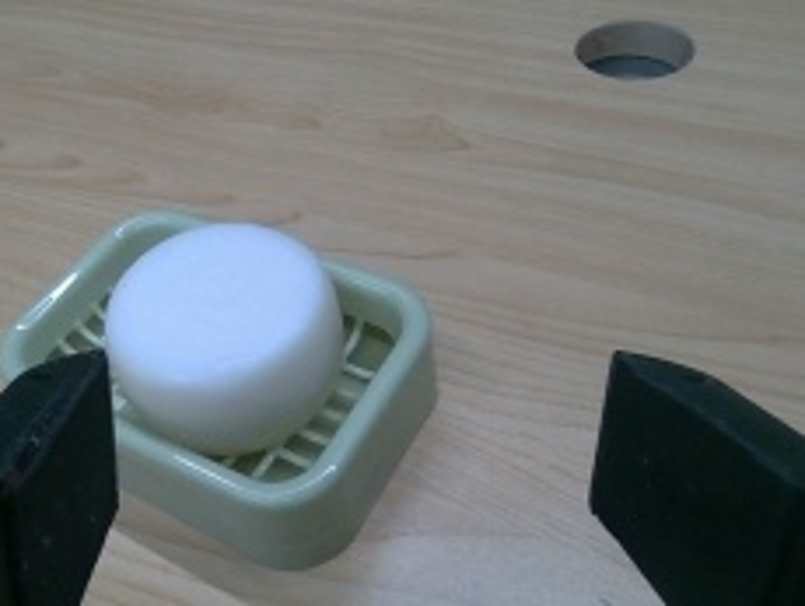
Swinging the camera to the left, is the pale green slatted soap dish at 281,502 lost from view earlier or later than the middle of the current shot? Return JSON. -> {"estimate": "later"}
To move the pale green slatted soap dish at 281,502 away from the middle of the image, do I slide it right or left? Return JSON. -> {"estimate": "left"}
